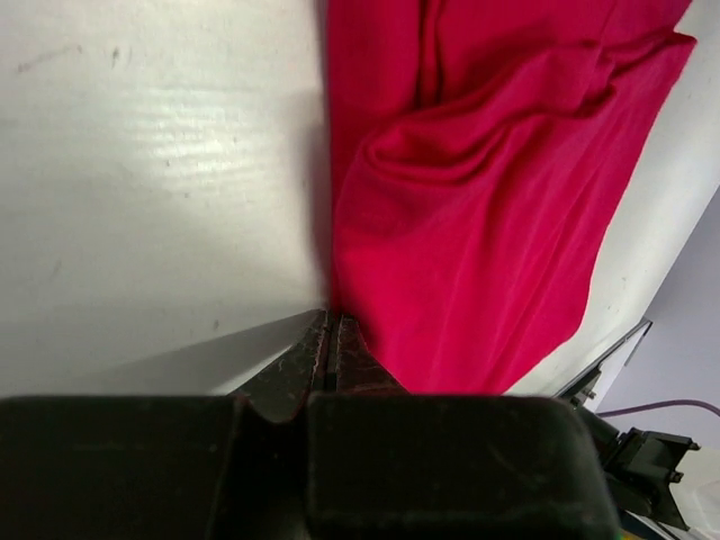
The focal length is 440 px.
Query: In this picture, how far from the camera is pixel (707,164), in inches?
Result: 17 in
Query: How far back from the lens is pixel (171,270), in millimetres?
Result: 105 mm
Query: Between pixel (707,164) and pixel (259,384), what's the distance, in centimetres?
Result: 53 cm
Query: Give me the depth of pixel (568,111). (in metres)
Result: 0.16 m
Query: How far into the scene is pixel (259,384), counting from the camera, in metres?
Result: 0.09 m
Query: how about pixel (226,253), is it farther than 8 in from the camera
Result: No
